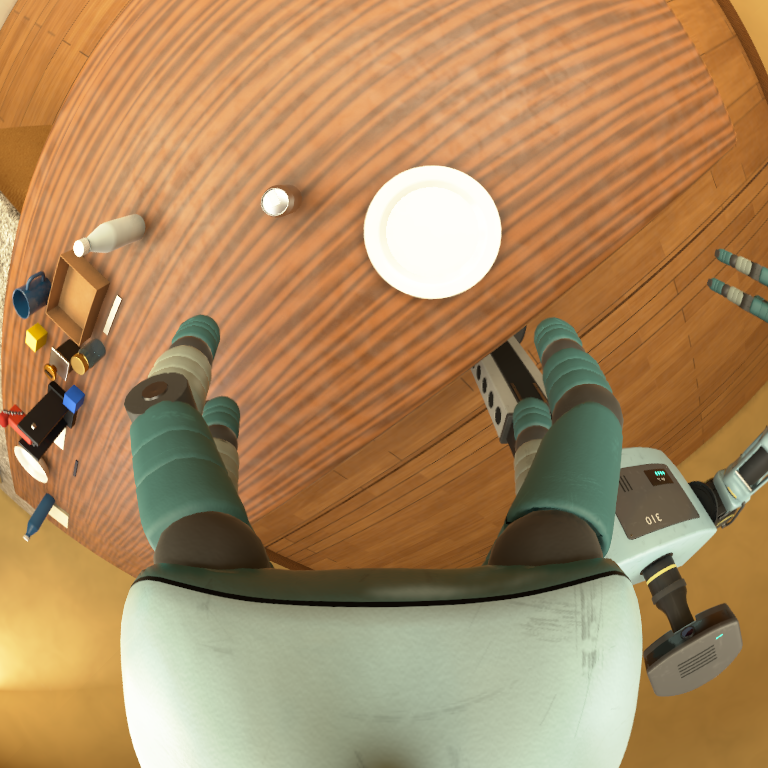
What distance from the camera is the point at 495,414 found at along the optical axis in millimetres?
1031

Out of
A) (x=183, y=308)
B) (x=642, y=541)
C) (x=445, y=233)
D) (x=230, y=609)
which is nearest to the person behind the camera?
(x=230, y=609)

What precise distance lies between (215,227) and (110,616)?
8.927 ft

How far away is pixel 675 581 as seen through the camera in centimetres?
33.5

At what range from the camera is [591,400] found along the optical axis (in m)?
0.070

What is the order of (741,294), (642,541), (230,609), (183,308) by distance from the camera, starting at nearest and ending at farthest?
(230,609), (741,294), (642,541), (183,308)

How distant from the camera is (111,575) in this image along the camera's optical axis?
1.685 meters

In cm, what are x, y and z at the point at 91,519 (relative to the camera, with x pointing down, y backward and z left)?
(65.0, -112.1, 140.2)

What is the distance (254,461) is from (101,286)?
0.579 meters

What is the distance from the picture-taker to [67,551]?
150.0cm

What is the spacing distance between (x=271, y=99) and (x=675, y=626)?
1051 mm

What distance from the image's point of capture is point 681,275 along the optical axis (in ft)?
4.980

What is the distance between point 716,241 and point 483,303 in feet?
7.533

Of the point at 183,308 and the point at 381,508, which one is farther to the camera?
the point at 381,508

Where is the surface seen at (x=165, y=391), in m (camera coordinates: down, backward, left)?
(0.002, -0.069, 0.051)

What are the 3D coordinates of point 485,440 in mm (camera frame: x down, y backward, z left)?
(380, -2207, -682)

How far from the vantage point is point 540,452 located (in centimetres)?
6.3

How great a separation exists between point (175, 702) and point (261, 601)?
0.054ft

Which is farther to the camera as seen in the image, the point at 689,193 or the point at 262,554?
the point at 689,193

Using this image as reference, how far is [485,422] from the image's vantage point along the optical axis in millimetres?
2118

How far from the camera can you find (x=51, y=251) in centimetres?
49.1

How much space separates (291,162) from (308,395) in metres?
0.470

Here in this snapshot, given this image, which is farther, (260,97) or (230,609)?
(260,97)
